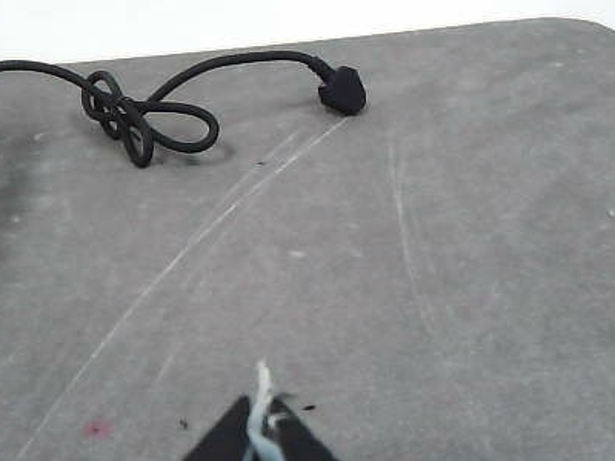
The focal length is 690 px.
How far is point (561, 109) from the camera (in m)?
0.522
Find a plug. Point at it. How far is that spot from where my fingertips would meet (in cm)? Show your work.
Where the fingertips would meet: pixel (260, 412), depth: about 13.4 cm
Plug: pixel (343, 92), depth: about 52.9 cm
Forward = object depth - fingertip depth = 52.9 - 13.4 = 39.5 cm
Right of the fingertips: about 6.3 cm
Down from the fingertips: about -16.8 cm
Distance = sqrt(forward^2 + right^2 + down^2) = sqrt(39.5^2 + 6.3^2 + (-16.8)^2) = 43.4 cm
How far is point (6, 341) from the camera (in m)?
0.330
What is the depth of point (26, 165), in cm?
49.6
